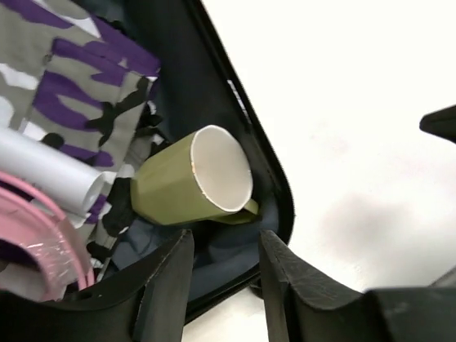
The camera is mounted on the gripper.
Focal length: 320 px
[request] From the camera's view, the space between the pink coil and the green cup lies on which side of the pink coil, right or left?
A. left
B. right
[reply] B. right
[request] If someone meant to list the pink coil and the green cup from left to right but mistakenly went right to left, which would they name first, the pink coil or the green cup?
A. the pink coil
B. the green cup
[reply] B. the green cup
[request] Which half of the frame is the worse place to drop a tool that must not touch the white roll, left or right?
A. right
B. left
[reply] B. left
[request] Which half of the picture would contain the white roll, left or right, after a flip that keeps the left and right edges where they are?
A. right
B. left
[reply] B. left
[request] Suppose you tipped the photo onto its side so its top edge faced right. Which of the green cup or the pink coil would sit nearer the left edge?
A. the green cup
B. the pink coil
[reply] B. the pink coil
